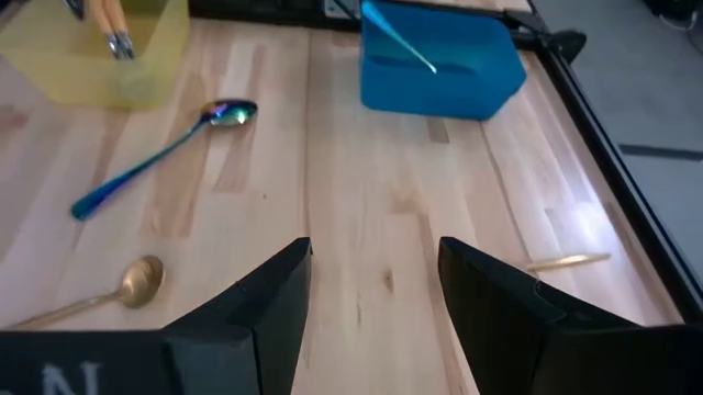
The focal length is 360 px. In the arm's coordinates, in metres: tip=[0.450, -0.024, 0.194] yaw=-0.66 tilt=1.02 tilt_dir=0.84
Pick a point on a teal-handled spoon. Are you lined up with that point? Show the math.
Teal-handled spoon: at (227, 111)
Going straight down, the gripper lands at: (334, 378)
Offset right in the picture ≈ -0.122 m
Offset up in the picture ≈ 0.245 m
Picture right, in the arm's axes = (cos(yaw), sin(yaw)) = (cos(-0.66), sin(-0.66)) = (0.790, -0.613)
Picture up, in the arm's axes = (-sin(yaw), cos(yaw)) = (0.613, 0.790)
Move = offset right × picture right + offset up × picture up = -0.122 × (0.790, -0.613) + 0.245 × (0.613, 0.790) = (0.054, 0.268) m
New position = tip + move = (0.450, -0.024) + (0.054, 0.268) = (0.504, 0.244) m
Length of the move = √(0.054² + 0.268²) = 0.273 m
Lined up (within 0.02 m)? 0.273 ≥ 0.02, so no
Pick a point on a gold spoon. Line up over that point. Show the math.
Gold spoon: at (143, 278)
Going straight down, the gripper lands at: (334, 378)
Offset right in the picture ≈ -0.151 m
Offset up in the picture ≈ 0.063 m
Picture right, in the arm's axes = (cos(yaw), sin(yaw)) = (cos(-0.66), sin(-0.66)) = (0.790, -0.613)
Picture up, in the arm's axes = (-sin(yaw), cos(yaw)) = (0.613, 0.790)
Move = offset right × picture right + offset up × picture up = -0.151 × (0.790, -0.613) + 0.063 × (0.613, 0.790) = (-0.081, 0.142) m
New position = tip + move = (0.450, -0.024) + (-0.081, 0.142) = (0.369, 0.118) m
Length of the move = √((-0.081)² + 0.142²) = 0.163 m
Lined up before the move (within 0.02 m)? 0.163 ≥ 0.02, so no
